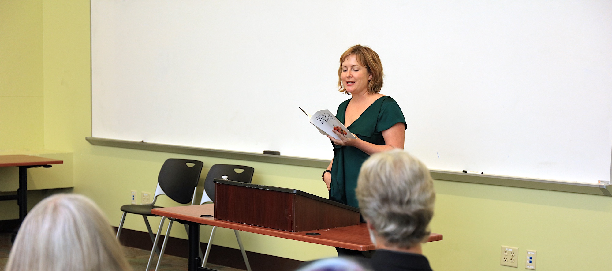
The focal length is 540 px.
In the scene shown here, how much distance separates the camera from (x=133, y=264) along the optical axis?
4.48 metres

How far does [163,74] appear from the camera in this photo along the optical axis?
4770 mm

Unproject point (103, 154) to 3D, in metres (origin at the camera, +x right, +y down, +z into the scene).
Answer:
(-2.00, 0.19, 5.31)

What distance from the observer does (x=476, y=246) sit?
126 inches

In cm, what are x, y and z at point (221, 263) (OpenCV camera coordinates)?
(-70, 106, 445)

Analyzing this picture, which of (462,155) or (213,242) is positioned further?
(213,242)

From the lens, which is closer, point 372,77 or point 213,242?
point 372,77

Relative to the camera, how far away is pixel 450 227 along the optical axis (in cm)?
329

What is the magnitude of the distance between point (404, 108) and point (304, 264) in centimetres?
231

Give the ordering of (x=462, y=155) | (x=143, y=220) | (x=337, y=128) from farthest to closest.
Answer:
1. (x=143, y=220)
2. (x=462, y=155)
3. (x=337, y=128)

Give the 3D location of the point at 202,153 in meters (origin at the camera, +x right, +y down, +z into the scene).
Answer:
(-0.87, 0.16, 4.54)

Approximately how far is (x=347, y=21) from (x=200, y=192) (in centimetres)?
197

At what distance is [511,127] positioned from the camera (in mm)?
3064

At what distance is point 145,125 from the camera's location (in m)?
4.95

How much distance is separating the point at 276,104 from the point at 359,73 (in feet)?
5.17

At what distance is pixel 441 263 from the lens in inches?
131

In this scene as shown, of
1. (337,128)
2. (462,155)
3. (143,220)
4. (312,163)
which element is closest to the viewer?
(337,128)

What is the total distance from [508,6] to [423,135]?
0.90m

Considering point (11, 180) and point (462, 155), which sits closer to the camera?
point (462, 155)

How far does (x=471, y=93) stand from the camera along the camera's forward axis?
125 inches

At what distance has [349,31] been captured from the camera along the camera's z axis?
3678mm

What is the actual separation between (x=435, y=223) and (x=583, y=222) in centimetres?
84

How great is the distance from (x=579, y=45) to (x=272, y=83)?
2.11 meters
